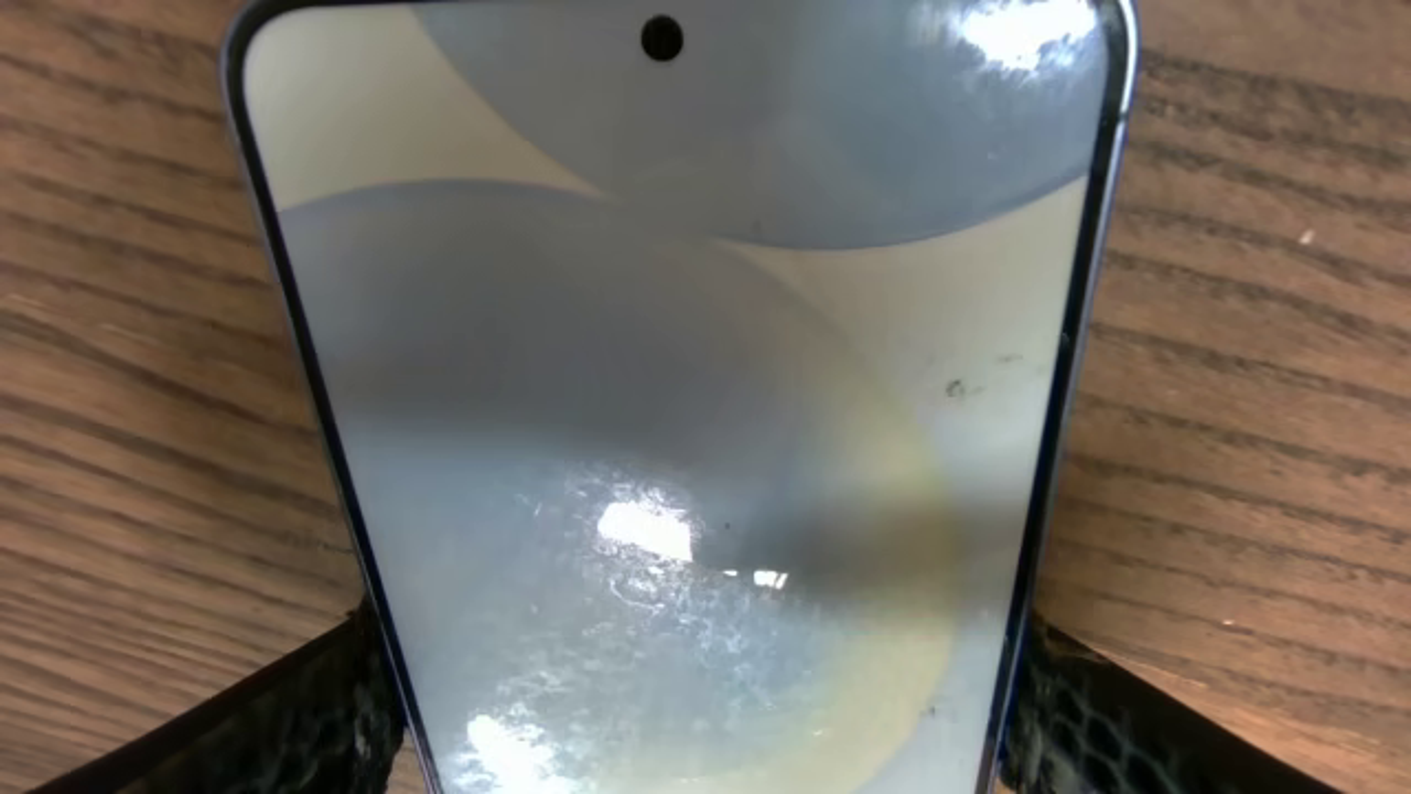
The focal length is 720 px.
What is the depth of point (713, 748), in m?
0.091
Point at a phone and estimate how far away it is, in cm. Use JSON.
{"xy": [684, 234], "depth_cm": 6.5}
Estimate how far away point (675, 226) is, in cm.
6.5
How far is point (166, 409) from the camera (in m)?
0.082
